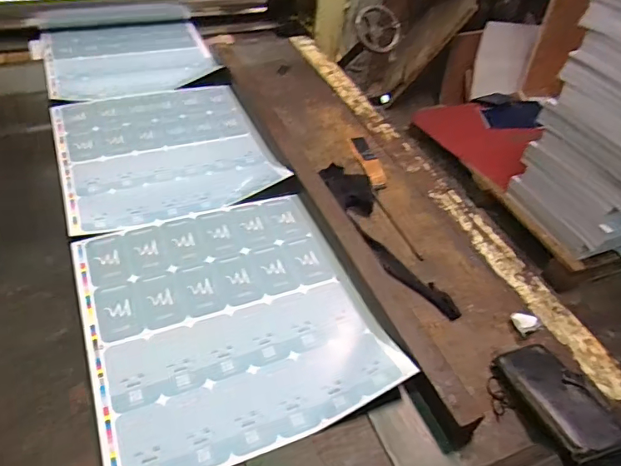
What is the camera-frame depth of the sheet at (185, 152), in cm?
91.5
